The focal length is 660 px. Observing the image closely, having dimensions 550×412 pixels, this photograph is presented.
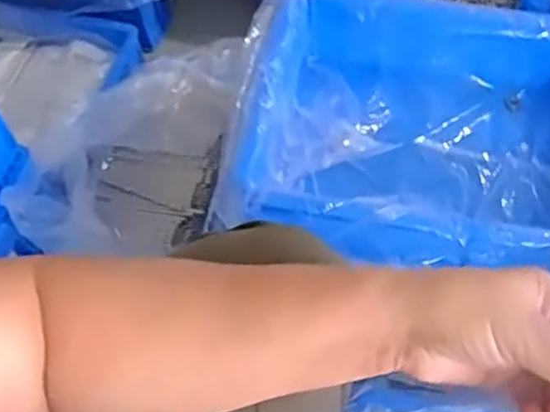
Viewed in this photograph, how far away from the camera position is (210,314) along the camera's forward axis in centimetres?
34.4

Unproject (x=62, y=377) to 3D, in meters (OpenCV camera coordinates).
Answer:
(-0.105, 0.087, 0.344)

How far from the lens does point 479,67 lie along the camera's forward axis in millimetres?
842

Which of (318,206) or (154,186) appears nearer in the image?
(318,206)

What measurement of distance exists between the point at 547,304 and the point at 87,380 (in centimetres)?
23.9

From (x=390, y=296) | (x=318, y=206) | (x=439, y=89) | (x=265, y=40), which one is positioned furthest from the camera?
(x=439, y=89)

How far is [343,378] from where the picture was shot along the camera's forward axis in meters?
0.353

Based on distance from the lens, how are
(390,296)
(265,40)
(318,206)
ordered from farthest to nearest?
(265,40), (318,206), (390,296)

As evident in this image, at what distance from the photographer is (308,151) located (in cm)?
82.0

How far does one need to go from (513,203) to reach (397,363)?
485 mm

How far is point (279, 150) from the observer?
2.565 ft

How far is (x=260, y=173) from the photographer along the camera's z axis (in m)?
0.700

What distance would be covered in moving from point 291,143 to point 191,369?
1.716 feet

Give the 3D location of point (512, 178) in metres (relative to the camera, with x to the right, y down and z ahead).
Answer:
(0.290, -0.034, 0.778)

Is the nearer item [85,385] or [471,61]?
[85,385]

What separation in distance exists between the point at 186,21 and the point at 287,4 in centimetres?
58.5

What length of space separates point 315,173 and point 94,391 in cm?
49.9

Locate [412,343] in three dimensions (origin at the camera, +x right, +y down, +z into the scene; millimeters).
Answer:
(71, 71, 329)

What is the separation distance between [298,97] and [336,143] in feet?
0.307

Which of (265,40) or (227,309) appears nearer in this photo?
(227,309)

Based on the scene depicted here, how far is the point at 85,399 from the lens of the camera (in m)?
0.350

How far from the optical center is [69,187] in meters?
0.949

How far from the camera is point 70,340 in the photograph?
1.123 ft
